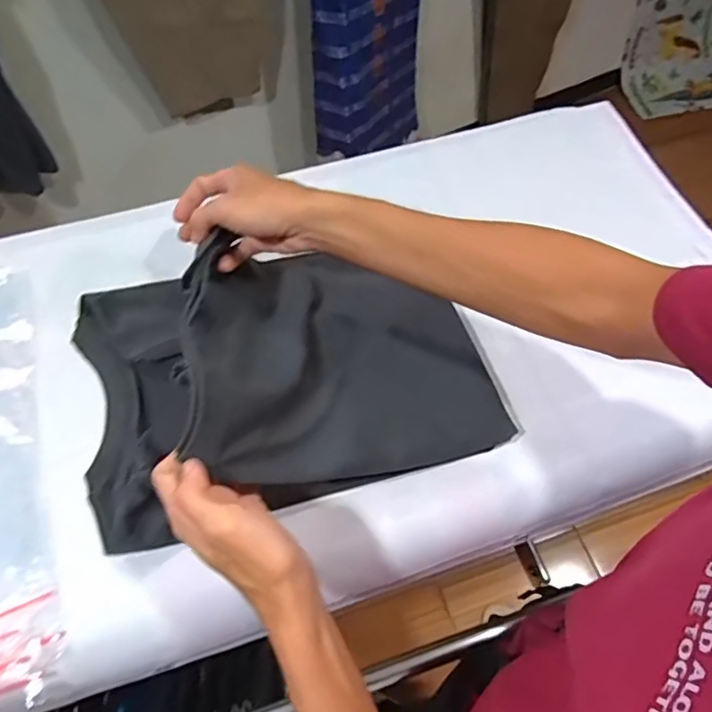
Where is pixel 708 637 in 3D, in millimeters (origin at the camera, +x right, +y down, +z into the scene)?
(148, 118, 235)

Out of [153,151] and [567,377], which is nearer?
[567,377]

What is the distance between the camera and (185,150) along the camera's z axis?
65.33 inches

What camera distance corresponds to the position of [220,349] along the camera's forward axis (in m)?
0.427

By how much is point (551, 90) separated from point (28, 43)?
1.782m

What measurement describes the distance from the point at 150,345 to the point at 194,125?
1294 millimetres

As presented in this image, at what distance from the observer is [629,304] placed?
0.382 meters

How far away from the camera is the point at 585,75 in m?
2.155

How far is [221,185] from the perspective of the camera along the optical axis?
0.492 metres

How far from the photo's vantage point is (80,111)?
4.765ft

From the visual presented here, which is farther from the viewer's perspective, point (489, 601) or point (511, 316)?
point (489, 601)

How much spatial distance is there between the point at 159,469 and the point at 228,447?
0.164ft

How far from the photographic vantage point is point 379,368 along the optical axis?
1.674ft

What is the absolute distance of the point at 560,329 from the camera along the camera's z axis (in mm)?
426

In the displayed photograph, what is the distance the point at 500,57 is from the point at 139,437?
6.062 feet

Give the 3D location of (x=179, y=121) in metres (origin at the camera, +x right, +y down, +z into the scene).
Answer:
(-0.503, -0.670, 1.598)

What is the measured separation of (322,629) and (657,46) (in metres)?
2.539

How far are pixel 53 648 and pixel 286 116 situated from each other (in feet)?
5.232

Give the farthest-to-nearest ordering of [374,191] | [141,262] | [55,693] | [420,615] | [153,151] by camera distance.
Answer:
1. [153,151]
2. [420,615]
3. [374,191]
4. [141,262]
5. [55,693]

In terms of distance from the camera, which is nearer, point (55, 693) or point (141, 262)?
point (55, 693)

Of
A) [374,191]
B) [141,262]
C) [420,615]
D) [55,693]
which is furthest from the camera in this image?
[420,615]

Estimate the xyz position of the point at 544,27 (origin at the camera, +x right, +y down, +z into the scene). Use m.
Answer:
(0.597, -1.040, 1.770)

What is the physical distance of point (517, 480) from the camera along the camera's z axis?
0.493 meters
